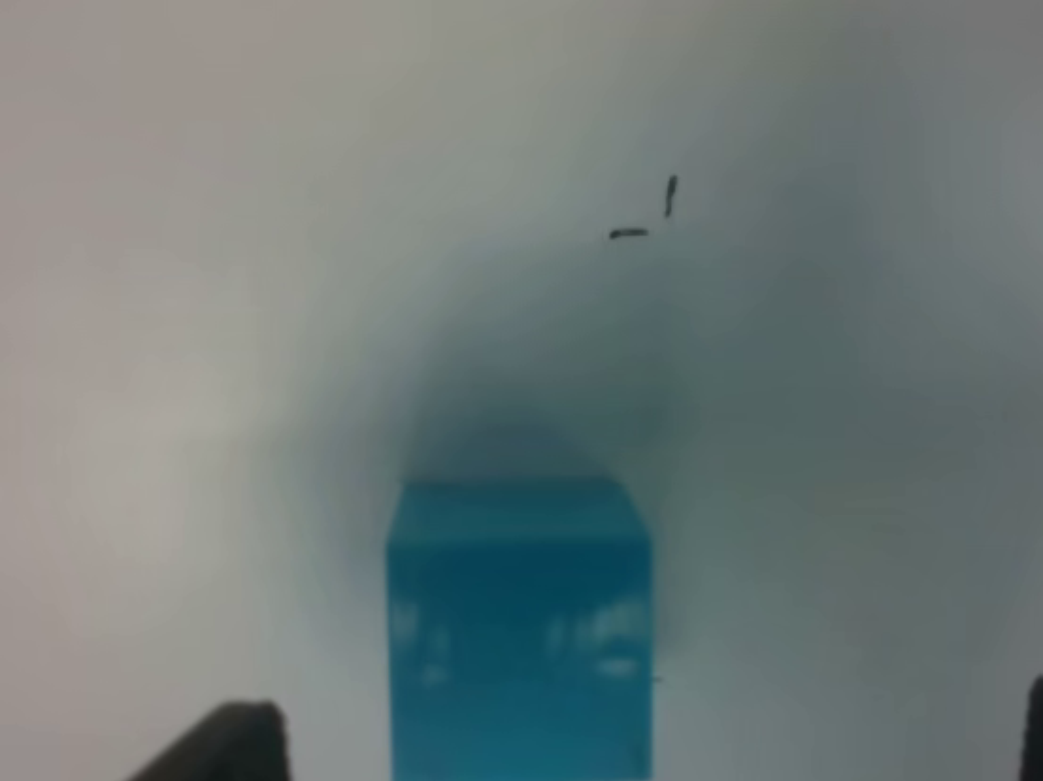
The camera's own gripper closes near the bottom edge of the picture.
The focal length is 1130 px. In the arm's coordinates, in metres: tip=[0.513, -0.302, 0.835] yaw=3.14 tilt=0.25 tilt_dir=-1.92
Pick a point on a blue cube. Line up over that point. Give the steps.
Blue cube: pixel (521, 632)
Spot straight below the gripper: (599, 608)
Offset right in the picture: about -0.012 m
Offset up in the picture: about -0.003 m
Picture right, in the arm's axes = (cos(yaw), sin(yaw)) = (cos(3.14), sin(3.14)) = (-1.000, 0.002)
Picture up, in the arm's axes = (-sin(yaw), cos(yaw)) = (-0.002, -1.000)
Move = offset right * picture right + offset up * picture up = -0.012 * (-1.000, 0.002) + (-0.003) * (-0.002, -1.000) = (0.012, 0.003) m
Goal = tip + move = (0.513, -0.302) + (0.012, 0.003) = (0.525, -0.299) m
Length of the move = sqrt(0.012^2 + 0.003^2) = 0.012 m
Lined up before the move (within 0.02 m)? 0.012 < 0.02, so yes
